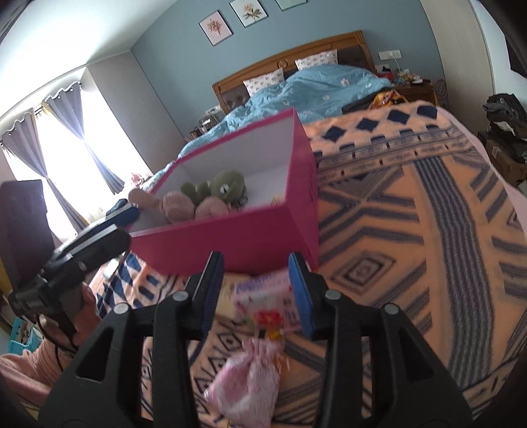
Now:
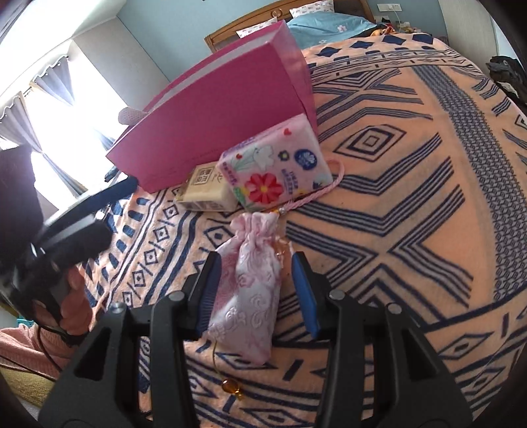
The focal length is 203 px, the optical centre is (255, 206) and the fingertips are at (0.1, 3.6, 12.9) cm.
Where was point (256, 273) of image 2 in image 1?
[262, 384]
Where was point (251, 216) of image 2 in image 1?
[259, 343]
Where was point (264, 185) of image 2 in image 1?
[269, 317]
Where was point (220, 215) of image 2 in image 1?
[230, 322]
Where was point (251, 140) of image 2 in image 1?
[261, 285]
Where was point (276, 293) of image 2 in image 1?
[276, 393]
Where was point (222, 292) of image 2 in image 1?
[238, 392]
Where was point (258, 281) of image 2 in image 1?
[263, 390]
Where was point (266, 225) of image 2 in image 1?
[270, 352]
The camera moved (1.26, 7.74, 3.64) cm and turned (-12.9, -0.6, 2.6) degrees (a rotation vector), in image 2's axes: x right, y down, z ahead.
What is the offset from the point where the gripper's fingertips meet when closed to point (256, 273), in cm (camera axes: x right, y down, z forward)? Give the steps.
In image 1: (262, 384)
Lens distortion: too large to triangulate
Depth by eye: about 11.3 cm
Right of the camera: about 0.0 cm
Down from the camera: about 3.9 cm
From the fingertips = (right, down, depth) - fingertips = (0.0, 3.9, 11.3) - (0.1, 3.6, 12.9) = (-0.1, 0.3, -1.6) cm
Is that point where the fingertips would close? yes
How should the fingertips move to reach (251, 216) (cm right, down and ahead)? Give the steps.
In image 1: (259, 343)
Lens distortion: too large to triangulate
Depth by eye: about 13.7 cm
Right of the camera = (x - centre x) * depth / focal length = (251 - 255) * 13.7 / 203 = -0.3 cm
Down from the camera = (y - centre y) * depth / focal length = (216 - 206) * 13.7 / 203 = 0.7 cm
From the fingertips = (right, down, depth) - fingertips = (-0.3, 0.7, 13.7) - (0.1, 3.6, 12.9) = (-0.4, -2.9, 0.8) cm
Is that point where the fingertips would close? no
